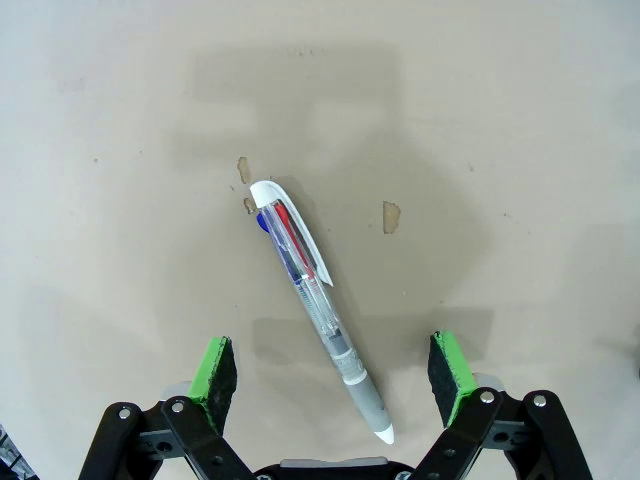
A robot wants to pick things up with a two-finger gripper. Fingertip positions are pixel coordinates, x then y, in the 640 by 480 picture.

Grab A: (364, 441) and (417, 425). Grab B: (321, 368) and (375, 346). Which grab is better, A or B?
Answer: B

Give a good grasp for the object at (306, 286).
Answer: [[299, 349], [380, 329]]

